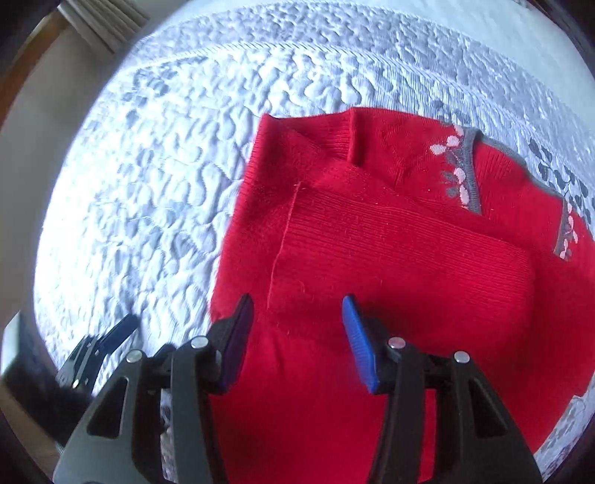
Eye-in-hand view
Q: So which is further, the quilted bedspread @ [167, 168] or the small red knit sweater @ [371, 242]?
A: the quilted bedspread
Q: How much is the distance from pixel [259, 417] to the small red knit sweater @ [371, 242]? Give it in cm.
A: 15.0 cm
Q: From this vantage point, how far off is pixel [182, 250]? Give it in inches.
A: 6.9 in
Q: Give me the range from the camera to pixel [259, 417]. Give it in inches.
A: 5.3 in
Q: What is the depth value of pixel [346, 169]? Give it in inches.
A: 5.8 in
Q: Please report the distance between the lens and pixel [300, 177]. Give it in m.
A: 0.149 m
